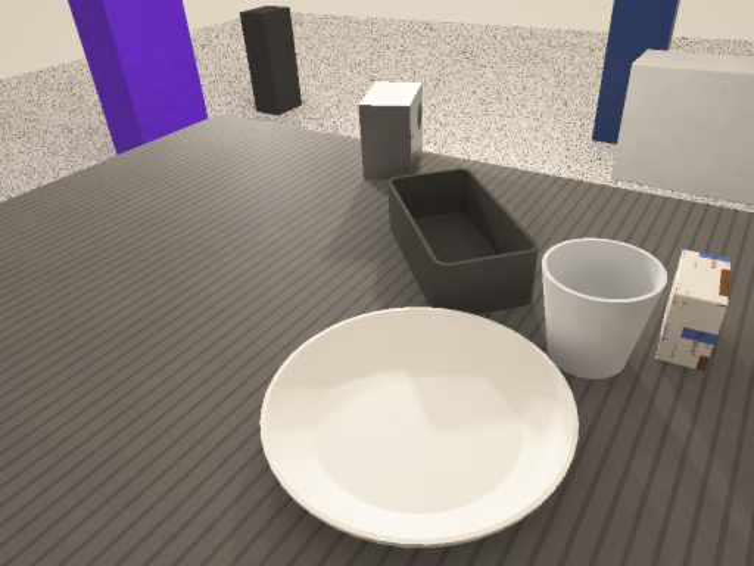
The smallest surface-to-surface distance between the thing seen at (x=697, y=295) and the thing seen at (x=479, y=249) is 10.1 cm.
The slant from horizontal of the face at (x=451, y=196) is 90°.
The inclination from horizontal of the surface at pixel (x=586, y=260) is 81°.
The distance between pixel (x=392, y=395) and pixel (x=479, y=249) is 20.8 cm.
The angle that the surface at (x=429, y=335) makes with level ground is 27°.
